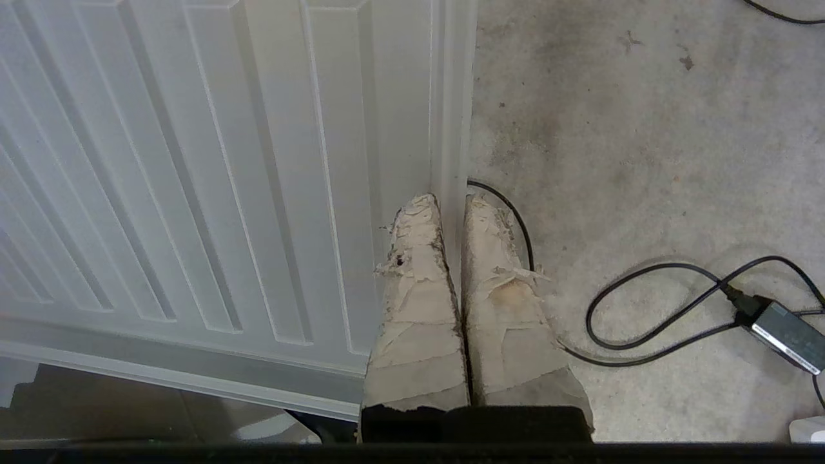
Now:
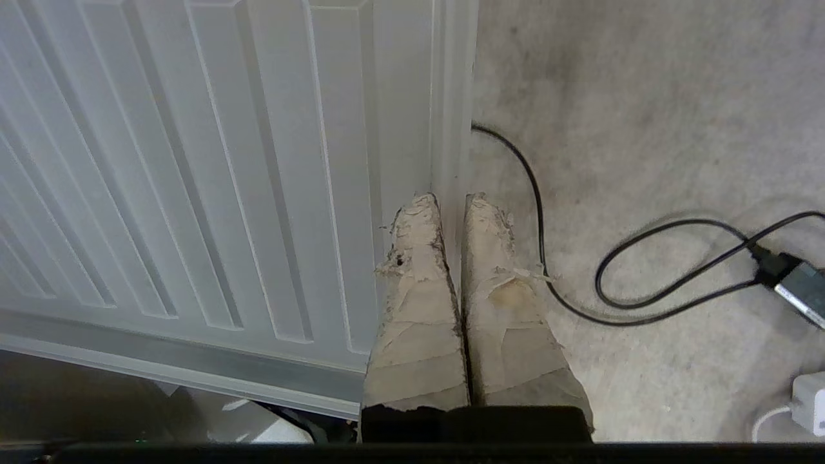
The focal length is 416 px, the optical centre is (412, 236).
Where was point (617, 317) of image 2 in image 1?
[610, 358]
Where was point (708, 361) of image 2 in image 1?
[703, 404]
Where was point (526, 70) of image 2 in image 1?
[513, 136]
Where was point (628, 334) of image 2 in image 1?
[621, 376]
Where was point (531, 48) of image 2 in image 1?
[517, 119]
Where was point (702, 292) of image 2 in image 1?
[687, 334]
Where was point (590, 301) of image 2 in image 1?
[583, 342]
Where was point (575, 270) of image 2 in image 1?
[566, 312]
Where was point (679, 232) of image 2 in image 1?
[658, 276]
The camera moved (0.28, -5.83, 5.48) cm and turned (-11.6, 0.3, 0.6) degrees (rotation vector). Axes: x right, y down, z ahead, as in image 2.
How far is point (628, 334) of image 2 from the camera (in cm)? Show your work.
Match in image 1: (621, 376)
Lens distortion: small
Corrected for the turn = (621, 376) rotated by (11.6, -0.3, -0.6) degrees = (610, 285)
Parallax in y = 285 − 334 = -49 px
Pixels from centre = 285 − 236 = 49 px
Depth = (focal length × move down − pixels from centre × move ahead) / parallax = (416 × (-5.83) − 49 × 5.48) / (-49) = (-2425.28 − 268.52) / (-49) = -2693.8 / (-49) = 55.0 cm
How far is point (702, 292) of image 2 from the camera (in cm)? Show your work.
Match in image 1: (687, 334)
Lens distortion: small
Corrected for the turn = (687, 334) rotated by (11.6, -0.3, -0.6) degrees = (677, 245)
Parallax in y = 245 − 292 = -47 px
Pixels from centre = 245 − 236 = 9 px
Depth = (focal length × move down − pixels from centre × move ahead) / parallax = (416 × (-5.83) − 9 × 5.48) / (-47) = (-2425.28 − 49.32) / (-47) = -2474.6 / (-47) = 52.7 cm
